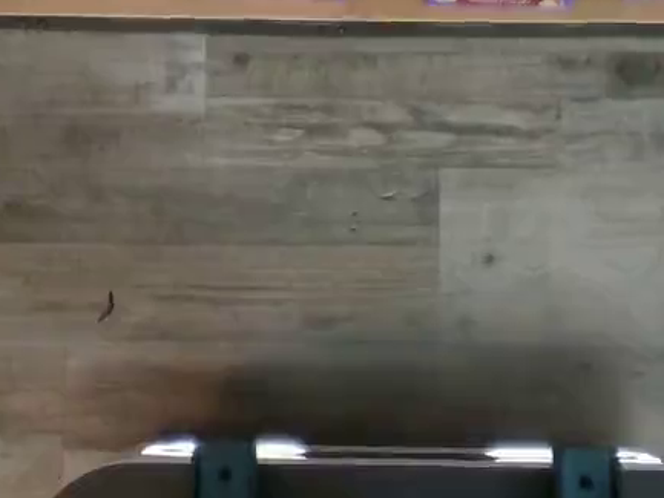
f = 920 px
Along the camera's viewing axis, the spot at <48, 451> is 38.0 inches out.
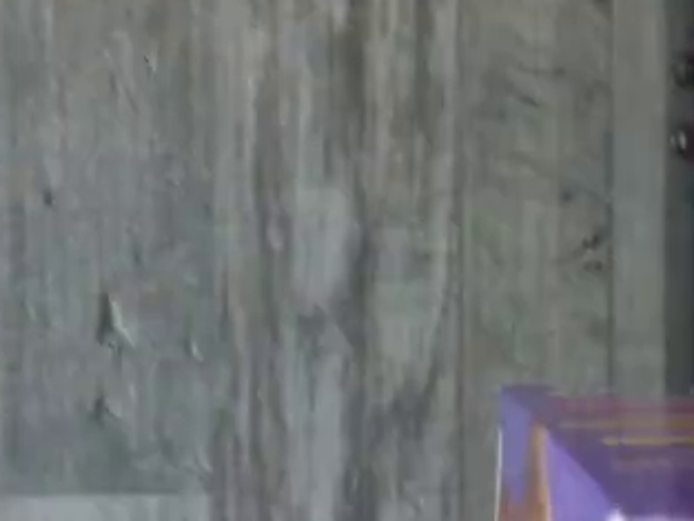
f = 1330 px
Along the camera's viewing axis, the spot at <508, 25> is 16.3 inches out.
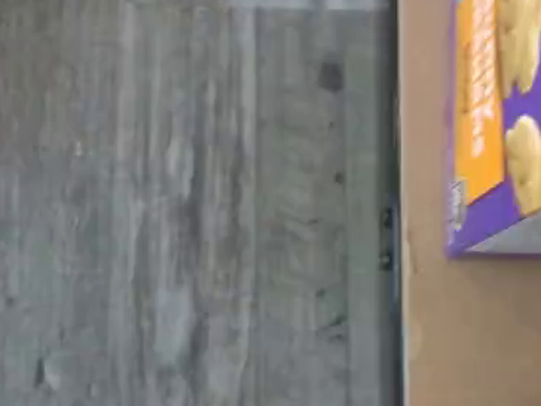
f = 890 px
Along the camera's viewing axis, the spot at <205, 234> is 18.4 inches out.
